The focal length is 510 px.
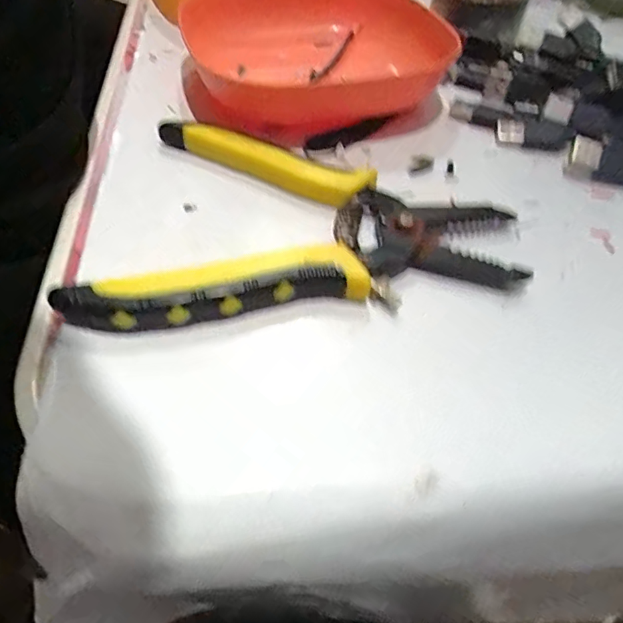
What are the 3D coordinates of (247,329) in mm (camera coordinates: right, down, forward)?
(-22, 6, 173)

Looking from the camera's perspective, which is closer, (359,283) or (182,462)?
(182,462)

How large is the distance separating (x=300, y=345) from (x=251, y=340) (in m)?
0.02

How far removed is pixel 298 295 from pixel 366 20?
0.22m

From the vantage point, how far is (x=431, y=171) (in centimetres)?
23.9

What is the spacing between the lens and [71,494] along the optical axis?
5.18 inches

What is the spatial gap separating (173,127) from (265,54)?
0.09 m

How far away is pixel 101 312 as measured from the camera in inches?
6.36

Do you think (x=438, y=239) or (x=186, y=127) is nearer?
(x=438, y=239)

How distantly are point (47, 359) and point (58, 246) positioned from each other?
0.177ft

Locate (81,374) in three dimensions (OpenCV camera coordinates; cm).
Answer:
(-7.1, 2.0, 15.8)

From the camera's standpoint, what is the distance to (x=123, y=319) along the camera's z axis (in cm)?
16.1

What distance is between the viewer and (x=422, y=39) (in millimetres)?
284

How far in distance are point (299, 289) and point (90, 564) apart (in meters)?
0.10

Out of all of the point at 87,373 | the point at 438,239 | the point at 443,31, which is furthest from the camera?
the point at 443,31

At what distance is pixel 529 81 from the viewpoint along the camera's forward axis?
28.5 cm

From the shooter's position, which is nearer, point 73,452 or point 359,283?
point 73,452

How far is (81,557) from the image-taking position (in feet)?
0.42

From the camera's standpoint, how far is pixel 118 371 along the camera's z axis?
15.9 centimetres

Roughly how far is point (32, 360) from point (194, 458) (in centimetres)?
6.2

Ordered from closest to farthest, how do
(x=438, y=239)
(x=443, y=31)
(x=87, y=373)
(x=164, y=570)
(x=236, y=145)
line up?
1. (x=164, y=570)
2. (x=87, y=373)
3. (x=438, y=239)
4. (x=236, y=145)
5. (x=443, y=31)

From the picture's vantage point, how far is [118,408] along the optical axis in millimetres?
151

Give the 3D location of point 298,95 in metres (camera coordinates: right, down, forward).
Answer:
(-0.006, -0.101, 0.237)
